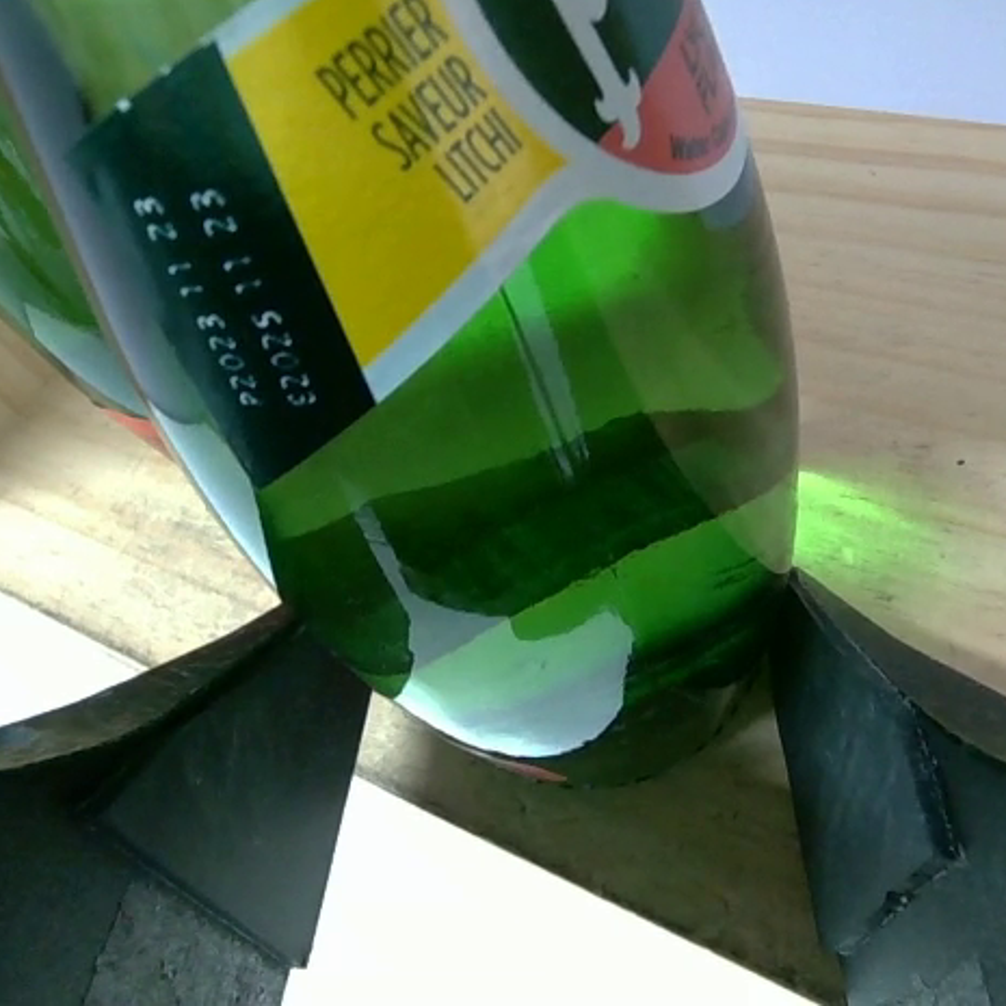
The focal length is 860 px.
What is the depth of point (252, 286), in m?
0.067
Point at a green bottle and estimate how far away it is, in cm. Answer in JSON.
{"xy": [422, 232], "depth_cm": 6.7}
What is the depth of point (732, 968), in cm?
12.0
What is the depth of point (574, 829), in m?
0.133
